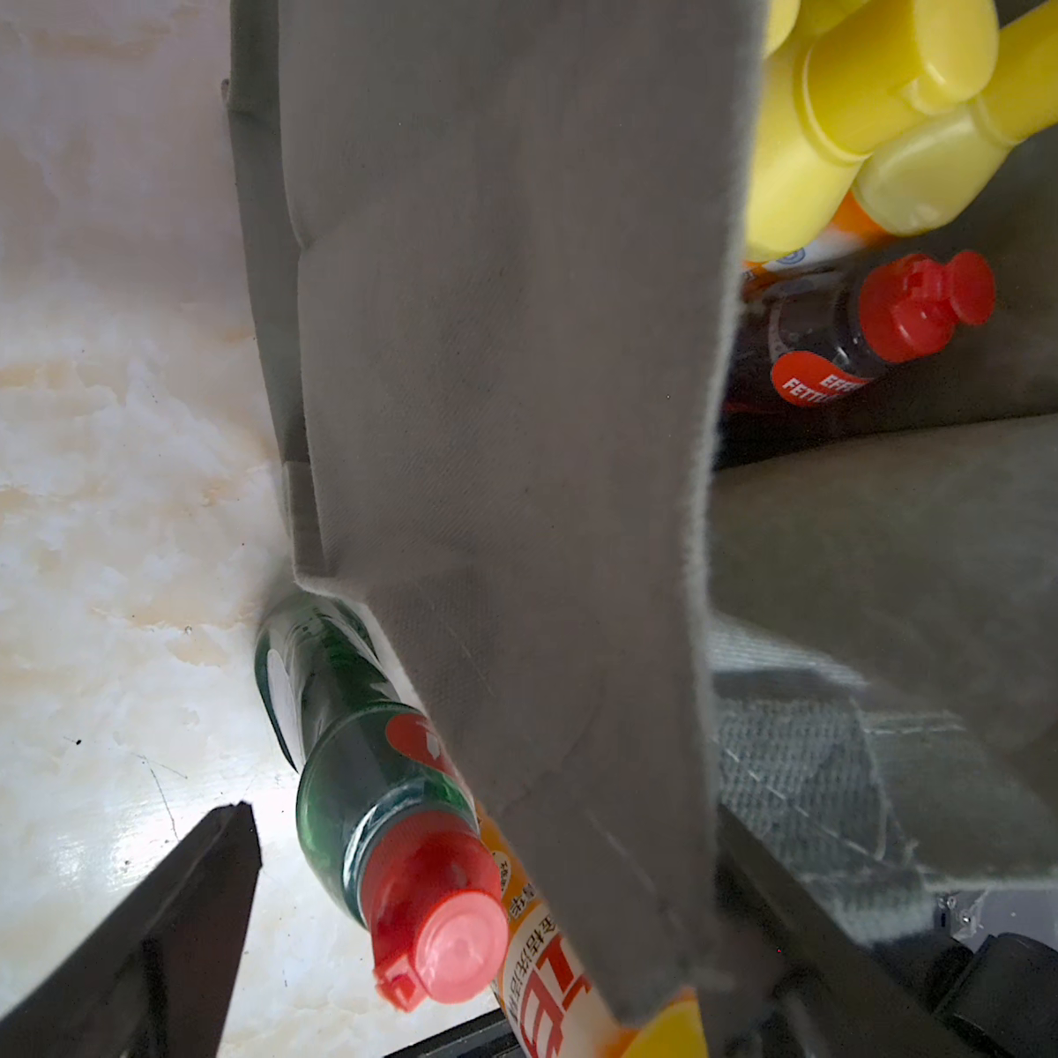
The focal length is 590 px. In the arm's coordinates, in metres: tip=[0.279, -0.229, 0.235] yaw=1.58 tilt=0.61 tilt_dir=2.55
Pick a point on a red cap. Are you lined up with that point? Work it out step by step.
Red cap: at (430, 875)
Spot straight below the gripper: (358, 707)
Offset right in the picture ≈ 0.005 m
Offset up in the picture ≈ -0.021 m
Picture right, in the arm's axes = (cos(yaw), sin(yaw)) = (cos(1.58), sin(1.58)) = (-0.009, 1.000)
Picture up, in the arm's axes = (-sin(yaw), cos(yaw)) = (-1.000, -0.009)
Move = offset right × picture right + offset up × picture up = 0.005 × (-0.009, 1.000) + (-0.021) × (-1.000, -0.009) = (0.021, 0.005) m
Target = tip + move = (0.279, -0.229) + (0.021, 0.005) = (0.300, -0.224) m
Length of the move = √(0.021² + 0.005²) = 0.022 m
Lined up (within 0.02 m)? 0.022 ≥ 0.02, so no
